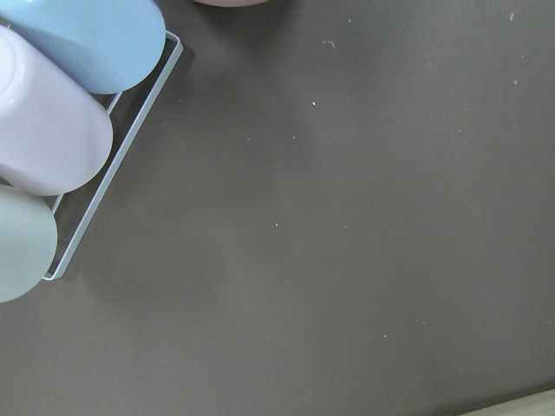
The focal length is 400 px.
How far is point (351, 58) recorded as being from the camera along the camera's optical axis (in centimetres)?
35.9

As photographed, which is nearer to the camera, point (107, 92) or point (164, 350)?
point (107, 92)

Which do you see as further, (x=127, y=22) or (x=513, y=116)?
(x=513, y=116)

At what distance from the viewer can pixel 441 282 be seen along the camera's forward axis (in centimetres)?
35.8

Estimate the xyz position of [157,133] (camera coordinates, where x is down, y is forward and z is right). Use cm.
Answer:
(-6.8, 35.3, -10.5)

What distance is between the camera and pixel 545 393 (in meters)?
0.353

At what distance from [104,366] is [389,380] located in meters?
0.248

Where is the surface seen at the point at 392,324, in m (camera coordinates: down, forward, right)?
(0.101, 0.356, 0.101)

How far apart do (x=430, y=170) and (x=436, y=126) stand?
3.9 cm

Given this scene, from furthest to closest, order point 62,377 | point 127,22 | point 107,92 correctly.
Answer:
point 62,377 > point 107,92 > point 127,22

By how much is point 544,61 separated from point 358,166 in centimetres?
19.6

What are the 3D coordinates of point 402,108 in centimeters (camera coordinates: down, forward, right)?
(-9.1, 36.0, 11.1)

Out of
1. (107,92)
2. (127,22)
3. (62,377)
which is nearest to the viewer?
(127,22)

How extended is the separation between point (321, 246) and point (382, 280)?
0.204 feet

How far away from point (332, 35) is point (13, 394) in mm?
418

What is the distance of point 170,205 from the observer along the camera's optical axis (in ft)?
1.154

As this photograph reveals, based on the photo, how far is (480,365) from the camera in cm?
35.7

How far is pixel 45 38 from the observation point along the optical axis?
0.756 feet

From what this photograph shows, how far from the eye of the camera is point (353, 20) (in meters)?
0.360

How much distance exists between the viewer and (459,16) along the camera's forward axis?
14.29 inches

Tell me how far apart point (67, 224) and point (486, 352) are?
1.258 feet

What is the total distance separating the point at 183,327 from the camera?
350 millimetres

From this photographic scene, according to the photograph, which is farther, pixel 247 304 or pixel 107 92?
pixel 247 304
